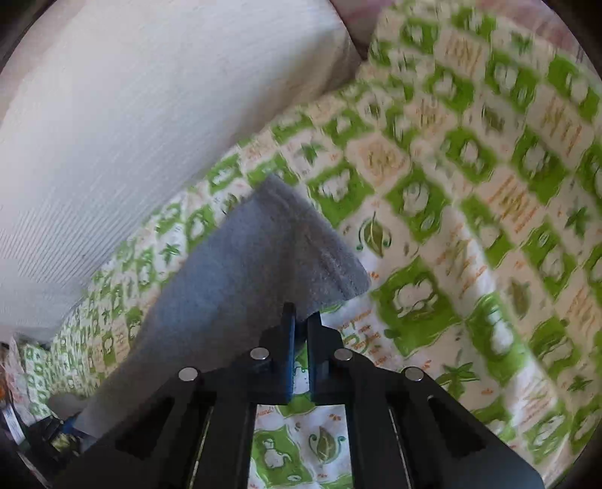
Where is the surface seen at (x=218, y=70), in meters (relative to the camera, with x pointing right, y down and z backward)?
(-0.084, -0.185, -0.178)

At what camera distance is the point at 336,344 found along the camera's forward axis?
0.087 metres

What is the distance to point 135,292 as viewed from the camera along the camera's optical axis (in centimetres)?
22.5

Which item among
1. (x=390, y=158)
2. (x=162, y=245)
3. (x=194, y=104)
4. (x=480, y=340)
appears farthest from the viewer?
(x=162, y=245)

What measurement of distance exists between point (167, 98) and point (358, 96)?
0.613 feet

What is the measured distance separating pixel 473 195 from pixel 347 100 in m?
0.147

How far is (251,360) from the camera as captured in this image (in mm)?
75

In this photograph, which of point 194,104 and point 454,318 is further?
point 194,104

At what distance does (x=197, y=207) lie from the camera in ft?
0.712

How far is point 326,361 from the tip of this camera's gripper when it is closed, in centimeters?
5.2

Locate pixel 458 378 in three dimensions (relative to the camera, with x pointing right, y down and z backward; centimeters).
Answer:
(9.0, 7.3, -9.2)

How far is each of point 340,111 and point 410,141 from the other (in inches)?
3.00

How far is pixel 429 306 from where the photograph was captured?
0.381ft

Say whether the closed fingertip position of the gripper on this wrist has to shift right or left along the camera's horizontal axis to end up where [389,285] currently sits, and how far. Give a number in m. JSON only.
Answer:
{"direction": "right", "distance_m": 0.053}

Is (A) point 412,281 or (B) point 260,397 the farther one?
(A) point 412,281

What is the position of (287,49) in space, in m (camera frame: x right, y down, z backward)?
(-0.014, -0.228, -0.193)

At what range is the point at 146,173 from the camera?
195 millimetres

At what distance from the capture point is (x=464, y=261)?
0.368 feet

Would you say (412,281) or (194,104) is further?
(194,104)

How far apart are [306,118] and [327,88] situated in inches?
3.37

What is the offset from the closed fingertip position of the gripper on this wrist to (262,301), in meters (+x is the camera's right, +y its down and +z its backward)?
(-0.026, 0.000, -0.026)

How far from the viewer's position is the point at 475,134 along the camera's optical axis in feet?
0.374

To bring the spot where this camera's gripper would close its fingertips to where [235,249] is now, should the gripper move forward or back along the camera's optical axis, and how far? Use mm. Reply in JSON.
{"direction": "forward", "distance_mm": 52}

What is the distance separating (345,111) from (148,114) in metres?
0.192

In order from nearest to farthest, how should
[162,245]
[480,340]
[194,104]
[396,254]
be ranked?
[480,340] → [396,254] → [194,104] → [162,245]

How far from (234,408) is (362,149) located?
190mm

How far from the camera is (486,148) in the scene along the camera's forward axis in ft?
0.356
